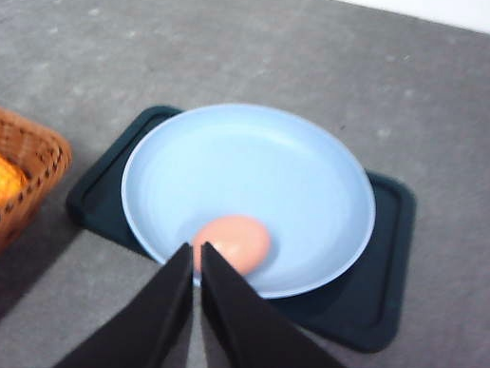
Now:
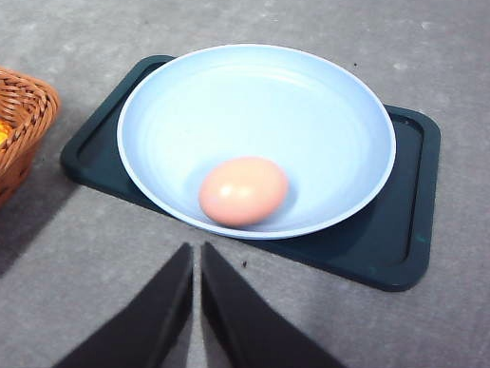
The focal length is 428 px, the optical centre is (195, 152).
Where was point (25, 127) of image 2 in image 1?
[39, 180]
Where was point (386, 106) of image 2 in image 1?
[369, 173]
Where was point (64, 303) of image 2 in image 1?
[63, 346]
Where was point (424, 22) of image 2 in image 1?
[408, 90]
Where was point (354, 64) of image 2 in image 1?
[341, 127]
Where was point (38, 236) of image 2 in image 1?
[41, 278]
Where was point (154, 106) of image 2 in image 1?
[156, 158]
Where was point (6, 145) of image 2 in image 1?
[21, 196]
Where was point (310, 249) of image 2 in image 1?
[289, 309]
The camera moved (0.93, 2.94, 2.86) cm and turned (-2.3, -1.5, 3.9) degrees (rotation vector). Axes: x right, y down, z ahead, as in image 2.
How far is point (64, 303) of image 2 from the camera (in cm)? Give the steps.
Same point in image 1: (63, 346)
Lens distortion: small
With the camera's turn undone = (63, 346) rotated by (2.3, 1.5, -3.9) degrees = (90, 332)
Parallax in y = 332 - 303 = 29 px
Pixels from centre = 332 - 152 = 180 px
Depth = (focal length * move down - pixels from centre * move ahead) / parallax = (428 * 2.94 - 180 * 2.86) / 29 = (1258.32 - 514.8) / 29 = 743.52 / 29 = 25.6 cm
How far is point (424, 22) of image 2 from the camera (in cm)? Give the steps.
Same point in image 1: (408, 90)
Lens distortion: small
With the camera's turn undone = (408, 90) rotated by (2.3, 1.5, -3.9) degrees = (418, 56)
Parallax in y = 56 - 22 = 34 px
Pixels from centre = 56 - 152 = -96 px
Depth = (focal length * move down - pixels from centre * move ahead) / parallax = (428 * 2.94 - (-96) * 2.86) / 34 = (1258.32 - (-274.56)) / 34 = 1532.88 / 34 = 45.1 cm
